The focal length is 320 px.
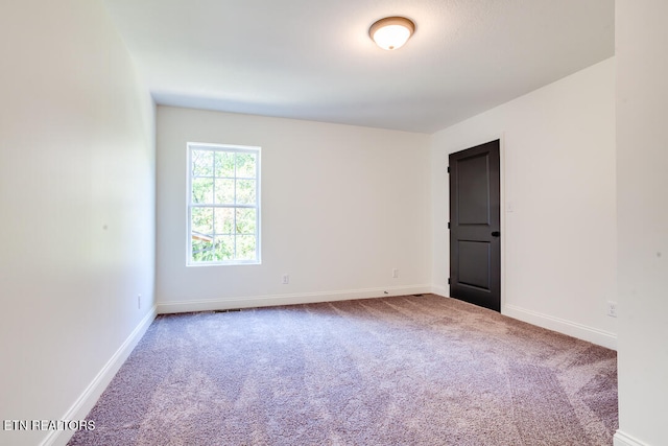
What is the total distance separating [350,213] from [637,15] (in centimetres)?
335

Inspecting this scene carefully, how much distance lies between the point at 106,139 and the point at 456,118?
380 cm

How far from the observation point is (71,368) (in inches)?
60.9

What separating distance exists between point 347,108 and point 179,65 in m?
1.81

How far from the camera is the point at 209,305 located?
384 cm

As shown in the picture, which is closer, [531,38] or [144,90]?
[531,38]

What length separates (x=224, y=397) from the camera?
6.18 ft

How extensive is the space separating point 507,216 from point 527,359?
1700 millimetres

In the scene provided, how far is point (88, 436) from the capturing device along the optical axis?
1.54 meters

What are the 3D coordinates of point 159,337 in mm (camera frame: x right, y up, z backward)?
(-1581, -1038, -2879)

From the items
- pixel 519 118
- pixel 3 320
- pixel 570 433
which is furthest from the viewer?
pixel 519 118

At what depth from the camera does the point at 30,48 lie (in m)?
1.25

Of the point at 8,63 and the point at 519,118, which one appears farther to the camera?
the point at 519,118

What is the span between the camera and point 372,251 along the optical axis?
455 centimetres

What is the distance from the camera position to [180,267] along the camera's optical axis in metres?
3.76

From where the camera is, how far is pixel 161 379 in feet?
6.89

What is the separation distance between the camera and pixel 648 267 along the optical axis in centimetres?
133

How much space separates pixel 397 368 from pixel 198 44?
2834 mm

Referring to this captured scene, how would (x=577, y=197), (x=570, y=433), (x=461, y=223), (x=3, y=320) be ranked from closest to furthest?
(x=3, y=320)
(x=570, y=433)
(x=577, y=197)
(x=461, y=223)

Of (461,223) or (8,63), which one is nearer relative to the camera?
(8,63)

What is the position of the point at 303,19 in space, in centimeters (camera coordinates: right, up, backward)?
(-21, 137, -215)

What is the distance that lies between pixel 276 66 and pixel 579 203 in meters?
2.97

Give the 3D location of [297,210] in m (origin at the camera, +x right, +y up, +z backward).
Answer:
(-0.47, 0.17, -4.20)
